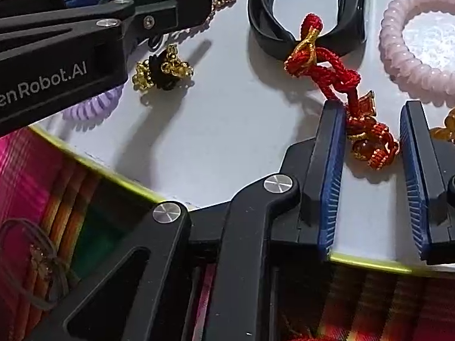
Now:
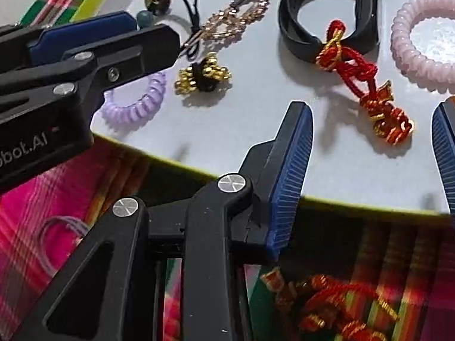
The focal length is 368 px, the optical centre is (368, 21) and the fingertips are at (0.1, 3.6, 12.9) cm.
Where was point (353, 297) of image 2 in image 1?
out of view
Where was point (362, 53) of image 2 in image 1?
[343, 55]
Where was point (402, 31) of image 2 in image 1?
[393, 27]
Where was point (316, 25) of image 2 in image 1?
[290, 18]
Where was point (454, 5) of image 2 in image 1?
out of view
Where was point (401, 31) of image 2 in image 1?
[392, 27]
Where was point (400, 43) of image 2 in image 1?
[390, 42]
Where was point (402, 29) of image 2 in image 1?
[393, 25]
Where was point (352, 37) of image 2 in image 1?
[332, 34]
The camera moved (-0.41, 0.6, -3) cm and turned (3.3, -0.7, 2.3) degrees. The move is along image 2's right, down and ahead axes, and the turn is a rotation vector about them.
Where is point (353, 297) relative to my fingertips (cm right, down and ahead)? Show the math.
In image 1: out of view, so can't triangulate
Depth by eye ≈ 10.9 cm
Right of the camera ≈ -0.6 cm
Down from the camera ≈ 10.4 cm
Offset = (right, down, depth) − fingertips = (-0.6, 10.4, 10.9) − (0.1, 3.6, 12.9) = (-0.7, 6.8, -2.0) cm
Is that point where the fingertips would close? no
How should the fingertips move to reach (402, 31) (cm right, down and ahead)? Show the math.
In image 1: (393, 27)
Lens distortion: small
With the camera's turn undone = (393, 27) rotated by (-3.3, 0.7, -2.3) degrees = (398, 47)
Shift in y = 47 − 31 = 16 px
Pixels from centre = 47 − 21 = 26 px
Depth = (focal length × move down − pixels from centre × move ahead) ÷ shift = (368 × 0.6 − 26 × (-3)) ÷ 16 = (220.8 − (-78)) ÷ 16 = 298.8 ÷ 16 = 18.7 cm
Right of the camera = (x − centre x) × depth ÷ focal length = (402 − 368) × 18.7 ÷ 368 = 1.7 cm
Down from the camera = (y − centre y) × depth ÷ focal length = (31 − 21) × 18.7 ÷ 368 = 0.5 cm
Offset = (right, down, depth) − fingertips = (1.7, 0.5, 18.7) − (0.1, 3.6, 12.9) = (1.6, -3.1, 5.8) cm
Is that point where the fingertips would close? no
